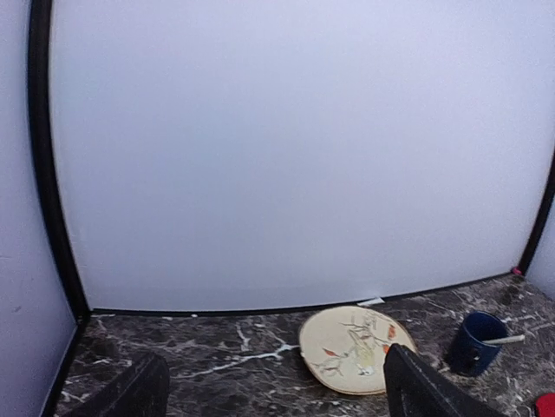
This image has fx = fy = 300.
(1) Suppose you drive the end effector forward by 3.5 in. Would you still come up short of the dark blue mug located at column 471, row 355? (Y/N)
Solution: Y
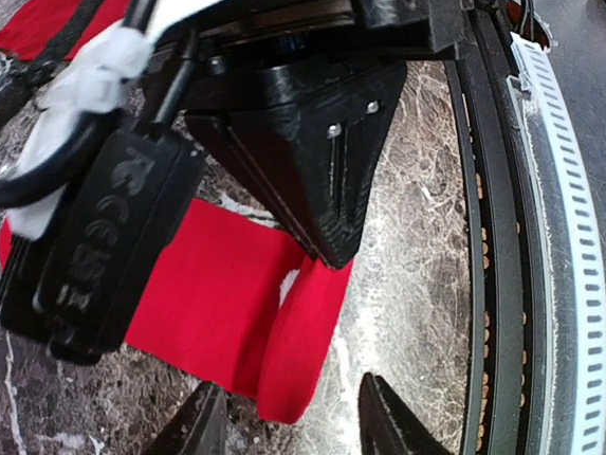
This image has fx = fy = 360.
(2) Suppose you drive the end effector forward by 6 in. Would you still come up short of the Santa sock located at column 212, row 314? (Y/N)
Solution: N
